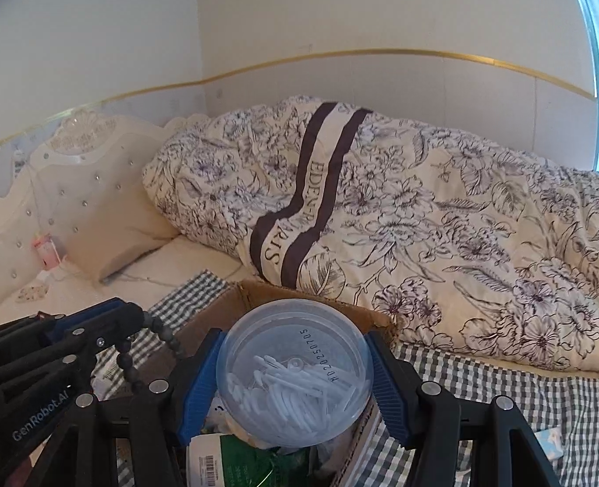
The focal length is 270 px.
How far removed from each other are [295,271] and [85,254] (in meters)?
0.681

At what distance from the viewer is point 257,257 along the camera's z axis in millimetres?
532

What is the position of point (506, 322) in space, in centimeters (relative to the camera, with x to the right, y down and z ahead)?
(32.5, 11.6, 31.8)

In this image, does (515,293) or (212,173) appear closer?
(515,293)

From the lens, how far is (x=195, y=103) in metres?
1.393

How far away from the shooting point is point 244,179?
74.5 cm

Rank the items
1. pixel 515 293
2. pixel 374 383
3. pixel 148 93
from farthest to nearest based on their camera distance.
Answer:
1. pixel 148 93
2. pixel 515 293
3. pixel 374 383

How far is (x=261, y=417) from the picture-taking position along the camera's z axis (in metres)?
0.087

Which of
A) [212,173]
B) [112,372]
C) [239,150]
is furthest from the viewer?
[239,150]

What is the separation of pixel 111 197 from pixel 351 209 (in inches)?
40.24

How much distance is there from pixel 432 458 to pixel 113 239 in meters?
0.874

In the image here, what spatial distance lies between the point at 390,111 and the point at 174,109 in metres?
1.140

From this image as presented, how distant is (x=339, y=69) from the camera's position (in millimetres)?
1009

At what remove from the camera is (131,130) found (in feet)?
3.395

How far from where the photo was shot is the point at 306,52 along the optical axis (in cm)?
104.1

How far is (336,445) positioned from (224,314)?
0.220 meters

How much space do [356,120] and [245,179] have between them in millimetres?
360

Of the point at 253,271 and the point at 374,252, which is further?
the point at 253,271

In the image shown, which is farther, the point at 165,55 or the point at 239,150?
the point at 165,55

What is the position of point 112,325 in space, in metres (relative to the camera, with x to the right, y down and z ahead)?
(-0.100, 0.042, 0.115)

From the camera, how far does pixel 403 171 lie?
2.036 ft

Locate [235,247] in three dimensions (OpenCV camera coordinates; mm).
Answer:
(-144, 8, 596)

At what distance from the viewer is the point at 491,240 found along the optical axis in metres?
0.442
